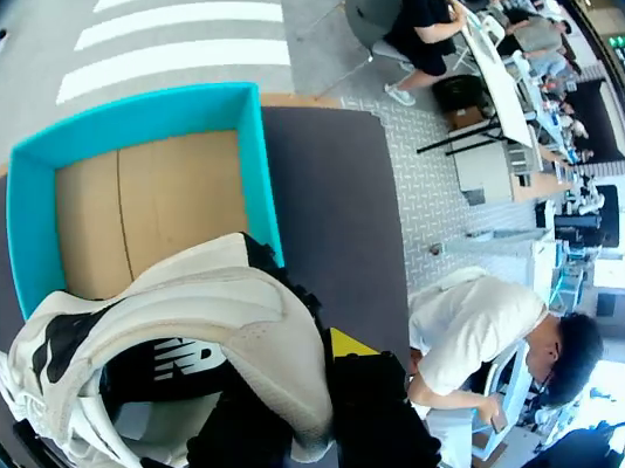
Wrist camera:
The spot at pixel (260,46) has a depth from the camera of 114.5 cm.
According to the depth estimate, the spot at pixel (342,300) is 46.1 cm from the camera.
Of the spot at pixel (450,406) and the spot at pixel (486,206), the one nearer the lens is the spot at pixel (450,406).
